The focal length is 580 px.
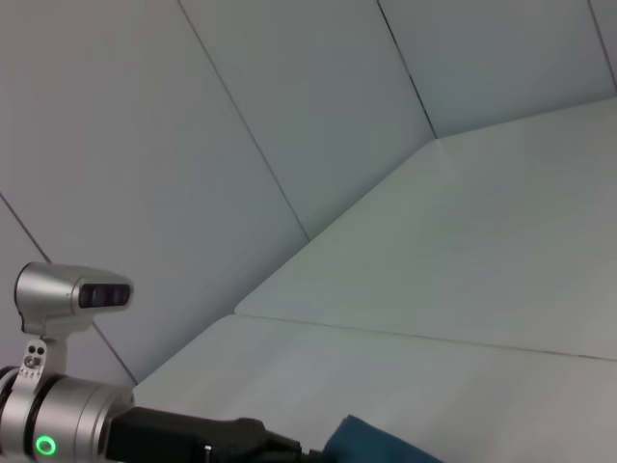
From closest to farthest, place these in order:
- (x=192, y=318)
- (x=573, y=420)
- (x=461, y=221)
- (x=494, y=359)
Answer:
(x=573, y=420) → (x=494, y=359) → (x=461, y=221) → (x=192, y=318)

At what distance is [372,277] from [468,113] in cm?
51.6

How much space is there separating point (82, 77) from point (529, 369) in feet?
2.357

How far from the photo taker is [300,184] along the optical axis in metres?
1.075

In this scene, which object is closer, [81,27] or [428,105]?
[81,27]

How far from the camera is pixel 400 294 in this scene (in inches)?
27.81

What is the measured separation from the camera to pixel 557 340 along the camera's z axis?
1.639 ft

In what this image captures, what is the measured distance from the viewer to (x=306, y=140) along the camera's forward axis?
108.0 cm

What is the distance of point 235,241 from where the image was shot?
100.1 centimetres

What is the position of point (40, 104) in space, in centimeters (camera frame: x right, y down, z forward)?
(-38.3, -18.1, 82.5)

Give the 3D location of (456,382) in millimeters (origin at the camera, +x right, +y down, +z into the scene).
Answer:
(125, 130, 514)

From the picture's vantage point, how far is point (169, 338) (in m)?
0.935

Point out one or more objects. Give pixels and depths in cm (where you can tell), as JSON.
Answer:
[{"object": "pale wall", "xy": [289, 106], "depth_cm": 106.0}, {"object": "shirt", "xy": [371, 444]}]

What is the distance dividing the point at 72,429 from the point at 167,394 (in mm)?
406

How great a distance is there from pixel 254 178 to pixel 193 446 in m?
0.692

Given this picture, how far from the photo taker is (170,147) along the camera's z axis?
93.4 cm

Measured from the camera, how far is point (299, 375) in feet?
2.151

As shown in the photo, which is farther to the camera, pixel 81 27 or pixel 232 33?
pixel 232 33
